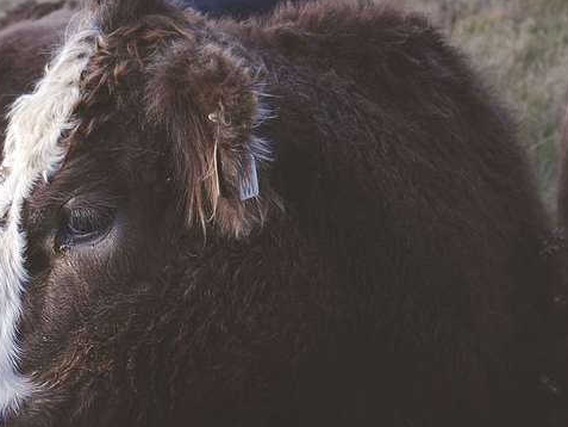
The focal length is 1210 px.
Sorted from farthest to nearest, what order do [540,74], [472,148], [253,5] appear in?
[540,74] > [253,5] > [472,148]

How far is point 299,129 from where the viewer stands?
302 centimetres

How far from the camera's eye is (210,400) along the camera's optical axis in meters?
2.93

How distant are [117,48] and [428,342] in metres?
1.09

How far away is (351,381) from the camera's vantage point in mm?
3083

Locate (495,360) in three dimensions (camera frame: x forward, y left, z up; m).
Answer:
(3.30, -0.58, -0.40)

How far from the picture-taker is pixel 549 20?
11.4 meters

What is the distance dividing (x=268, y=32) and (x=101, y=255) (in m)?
0.85

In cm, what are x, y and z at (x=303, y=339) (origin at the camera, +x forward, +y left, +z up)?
(298, -5, -31)

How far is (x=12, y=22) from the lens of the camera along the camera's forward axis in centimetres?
568

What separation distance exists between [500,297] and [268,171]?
2.88 ft

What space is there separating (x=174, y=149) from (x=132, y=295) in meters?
0.36

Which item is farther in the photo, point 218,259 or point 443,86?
point 443,86

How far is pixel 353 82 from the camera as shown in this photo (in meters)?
3.31

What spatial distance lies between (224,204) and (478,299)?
85 centimetres

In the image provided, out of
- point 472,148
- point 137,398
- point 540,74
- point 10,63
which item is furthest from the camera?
point 540,74

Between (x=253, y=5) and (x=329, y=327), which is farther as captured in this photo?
(x=253, y=5)

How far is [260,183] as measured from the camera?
2.80 metres

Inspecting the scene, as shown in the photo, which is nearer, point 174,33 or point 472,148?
point 174,33

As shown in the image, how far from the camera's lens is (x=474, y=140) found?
3.61 meters

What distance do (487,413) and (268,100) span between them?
1067 mm

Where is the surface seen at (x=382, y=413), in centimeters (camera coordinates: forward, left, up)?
(312, -26, -52)

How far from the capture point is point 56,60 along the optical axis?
307 cm
